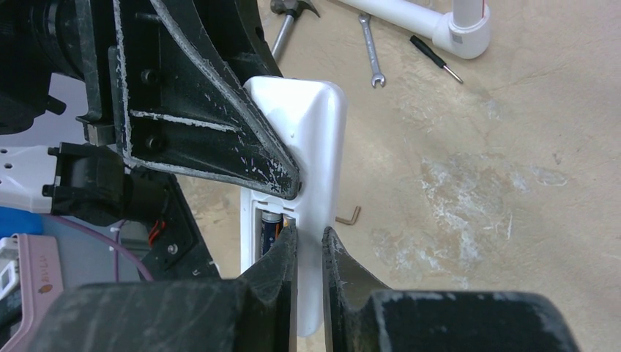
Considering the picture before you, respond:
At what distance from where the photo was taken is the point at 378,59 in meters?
0.365

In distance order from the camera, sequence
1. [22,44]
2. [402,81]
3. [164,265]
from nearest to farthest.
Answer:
[22,44] < [402,81] < [164,265]

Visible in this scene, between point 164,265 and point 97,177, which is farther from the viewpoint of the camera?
point 164,265

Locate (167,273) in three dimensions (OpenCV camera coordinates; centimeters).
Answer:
(-20.5, 12.8, 43.4)

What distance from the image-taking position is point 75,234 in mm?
568

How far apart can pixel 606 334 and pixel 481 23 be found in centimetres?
25.2

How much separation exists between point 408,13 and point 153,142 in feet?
0.974

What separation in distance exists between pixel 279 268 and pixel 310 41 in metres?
0.390

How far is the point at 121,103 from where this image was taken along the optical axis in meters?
0.134

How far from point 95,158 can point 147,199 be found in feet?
0.289

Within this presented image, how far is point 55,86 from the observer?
1.819 feet

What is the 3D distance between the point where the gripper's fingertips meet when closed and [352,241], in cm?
18.3

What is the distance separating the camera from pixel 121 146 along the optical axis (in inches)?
5.60

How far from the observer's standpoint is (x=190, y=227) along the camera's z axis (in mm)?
434

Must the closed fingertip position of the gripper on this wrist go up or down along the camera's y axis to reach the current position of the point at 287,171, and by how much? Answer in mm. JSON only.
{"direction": "up", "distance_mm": 29}

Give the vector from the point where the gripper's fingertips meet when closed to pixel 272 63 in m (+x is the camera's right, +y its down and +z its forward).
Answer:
(-0.020, -0.085, 0.012)

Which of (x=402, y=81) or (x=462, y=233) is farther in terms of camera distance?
(x=402, y=81)

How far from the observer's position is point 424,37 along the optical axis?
34.2cm

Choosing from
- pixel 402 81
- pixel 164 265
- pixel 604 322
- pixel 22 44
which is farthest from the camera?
pixel 164 265

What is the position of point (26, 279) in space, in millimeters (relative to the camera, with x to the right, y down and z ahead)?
(-467, 160, 507)

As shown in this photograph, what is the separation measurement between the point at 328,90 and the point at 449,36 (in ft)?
0.740

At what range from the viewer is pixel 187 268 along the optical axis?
42.2cm

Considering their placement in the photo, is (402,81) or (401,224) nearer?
(401,224)

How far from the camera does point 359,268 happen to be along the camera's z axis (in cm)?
9.4

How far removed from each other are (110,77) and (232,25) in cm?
6.0

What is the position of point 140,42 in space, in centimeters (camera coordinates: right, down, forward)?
(-7.2, -5.7, 13.0)

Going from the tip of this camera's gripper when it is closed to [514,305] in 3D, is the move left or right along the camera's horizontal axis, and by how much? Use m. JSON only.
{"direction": "right", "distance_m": 0.022}
